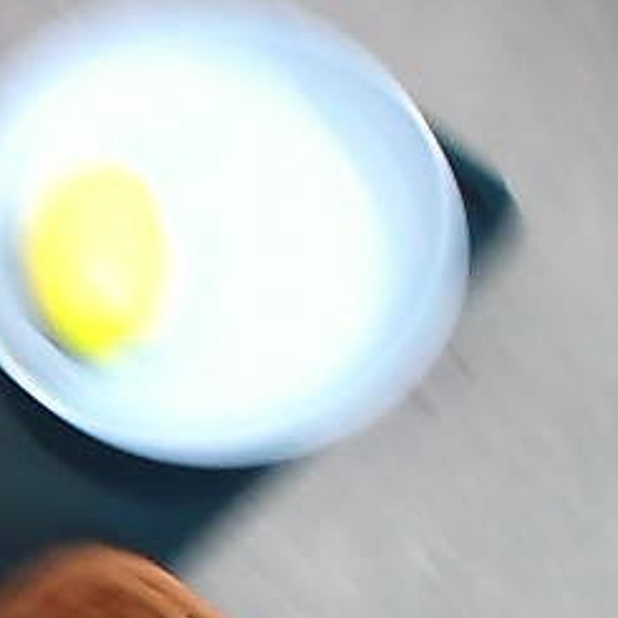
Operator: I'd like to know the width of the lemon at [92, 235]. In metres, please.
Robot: 0.053 m
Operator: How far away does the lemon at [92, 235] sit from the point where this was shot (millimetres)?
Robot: 427 mm
